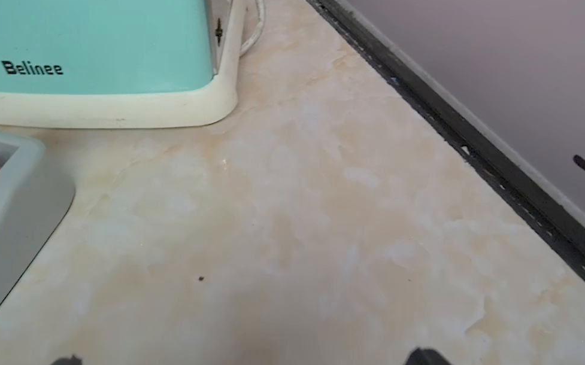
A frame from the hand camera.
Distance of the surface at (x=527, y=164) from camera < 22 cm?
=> No
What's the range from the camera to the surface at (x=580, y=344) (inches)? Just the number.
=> 9.7
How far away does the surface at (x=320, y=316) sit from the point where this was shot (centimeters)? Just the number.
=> 24.5
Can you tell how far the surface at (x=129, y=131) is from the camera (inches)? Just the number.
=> 12.7
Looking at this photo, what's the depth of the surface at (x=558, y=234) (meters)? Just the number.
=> 0.303
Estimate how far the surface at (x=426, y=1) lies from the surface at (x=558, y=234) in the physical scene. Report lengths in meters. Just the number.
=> 0.219
